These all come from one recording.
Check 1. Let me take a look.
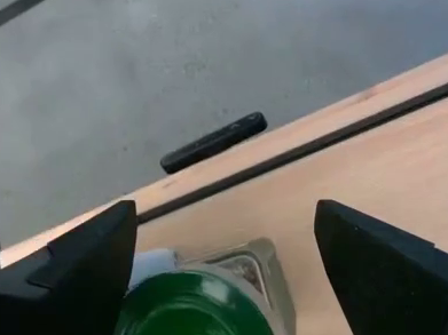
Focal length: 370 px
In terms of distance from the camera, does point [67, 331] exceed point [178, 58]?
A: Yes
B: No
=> B
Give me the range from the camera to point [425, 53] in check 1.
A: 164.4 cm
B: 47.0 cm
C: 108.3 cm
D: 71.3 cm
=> C
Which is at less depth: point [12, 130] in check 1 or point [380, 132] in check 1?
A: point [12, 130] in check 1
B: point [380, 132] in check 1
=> B
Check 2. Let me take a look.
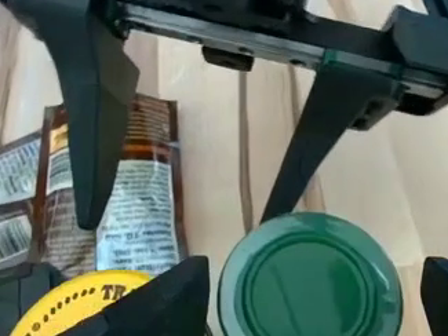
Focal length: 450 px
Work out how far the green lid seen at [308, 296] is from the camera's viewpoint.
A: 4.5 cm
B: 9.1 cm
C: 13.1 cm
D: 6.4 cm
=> B
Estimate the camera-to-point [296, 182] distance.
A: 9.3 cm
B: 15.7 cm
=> B
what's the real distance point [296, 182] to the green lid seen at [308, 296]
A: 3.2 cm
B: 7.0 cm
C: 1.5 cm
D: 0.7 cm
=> B
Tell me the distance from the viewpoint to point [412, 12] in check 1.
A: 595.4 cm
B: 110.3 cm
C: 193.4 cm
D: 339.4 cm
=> B
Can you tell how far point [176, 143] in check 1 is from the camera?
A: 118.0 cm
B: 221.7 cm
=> A
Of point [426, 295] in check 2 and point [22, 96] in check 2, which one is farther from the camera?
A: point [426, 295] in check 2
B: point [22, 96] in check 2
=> B
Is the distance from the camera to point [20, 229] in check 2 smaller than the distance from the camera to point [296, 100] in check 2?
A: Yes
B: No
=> A
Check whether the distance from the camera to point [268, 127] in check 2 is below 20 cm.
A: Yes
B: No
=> B
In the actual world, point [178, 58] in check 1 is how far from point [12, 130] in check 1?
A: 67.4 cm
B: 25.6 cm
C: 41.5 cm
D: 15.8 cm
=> A
